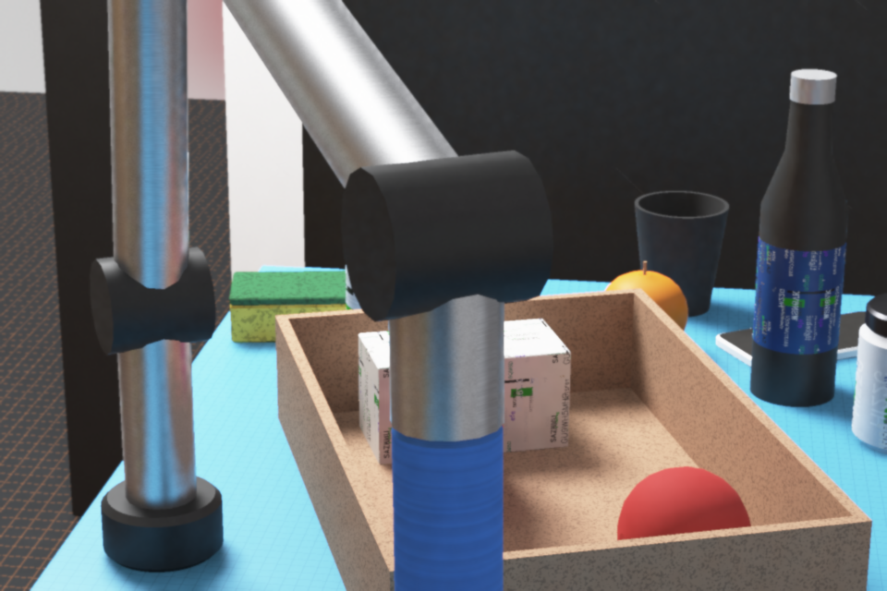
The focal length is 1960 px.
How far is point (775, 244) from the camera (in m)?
1.342
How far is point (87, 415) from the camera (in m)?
3.220
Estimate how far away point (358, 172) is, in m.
0.681
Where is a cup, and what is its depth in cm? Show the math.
Position in the image: (683, 241)
Opposite edges: (639, 244), (718, 259)
Size in the image = sqrt((718 - 639)^2 + (259 - 244)^2) = 80 px
Actual size ≈ 6.3 cm
Depth = focal length * actual size / size in the image = 1960 * 6.3 / 80 = 154.3 cm
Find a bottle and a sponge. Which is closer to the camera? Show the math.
Bottle: pixel (801, 257), depth ≈ 133.5 cm
Sponge: pixel (280, 298), depth ≈ 147.4 cm
Compare the depths: 133.5 < 147.4
Closer to the camera: bottle
